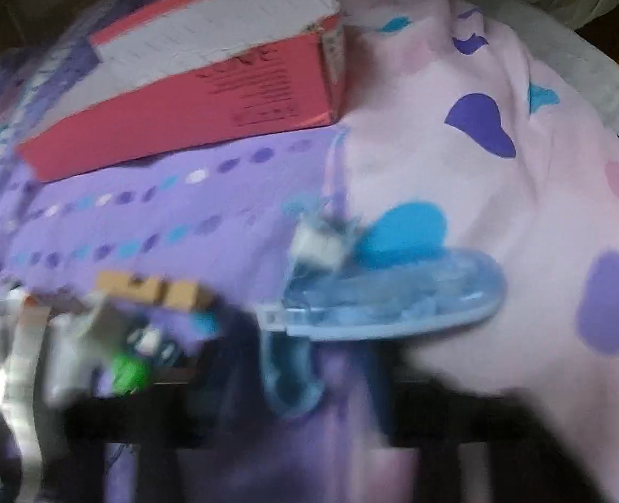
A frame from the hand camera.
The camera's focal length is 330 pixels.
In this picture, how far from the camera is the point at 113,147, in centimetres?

Approximately 19.7 centimetres.

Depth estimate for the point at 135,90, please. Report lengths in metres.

Approximately 0.162 metres.

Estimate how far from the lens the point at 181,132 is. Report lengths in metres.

Approximately 0.187 metres.

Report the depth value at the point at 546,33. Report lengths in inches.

Approximately 9.5 inches.

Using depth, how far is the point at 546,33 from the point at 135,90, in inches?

Approximately 16.2 inches.

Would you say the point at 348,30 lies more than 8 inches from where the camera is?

Yes.

